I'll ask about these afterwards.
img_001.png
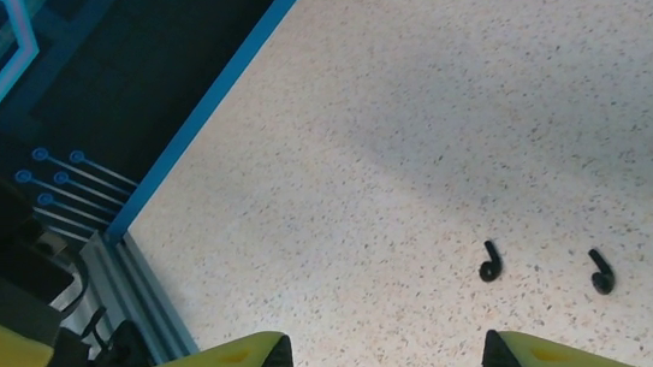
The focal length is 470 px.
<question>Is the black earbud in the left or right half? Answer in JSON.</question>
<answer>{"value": "right"}</answer>
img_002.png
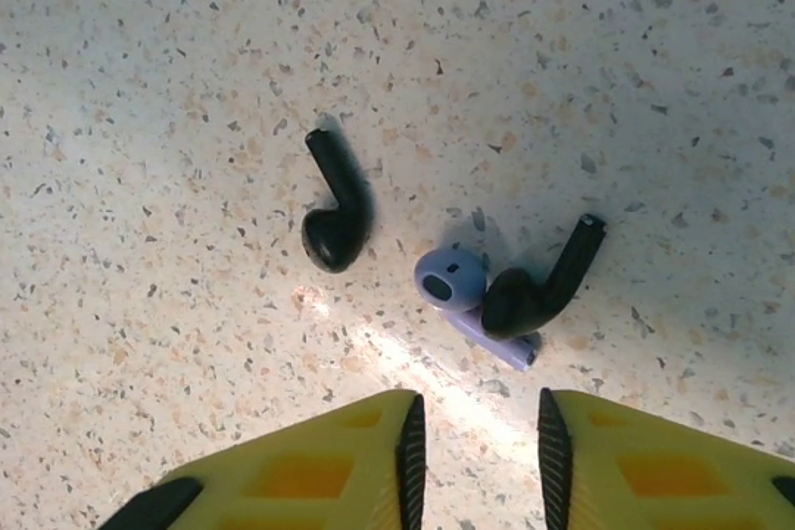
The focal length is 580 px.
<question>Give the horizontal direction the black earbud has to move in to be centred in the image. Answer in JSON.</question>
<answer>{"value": "left"}</answer>
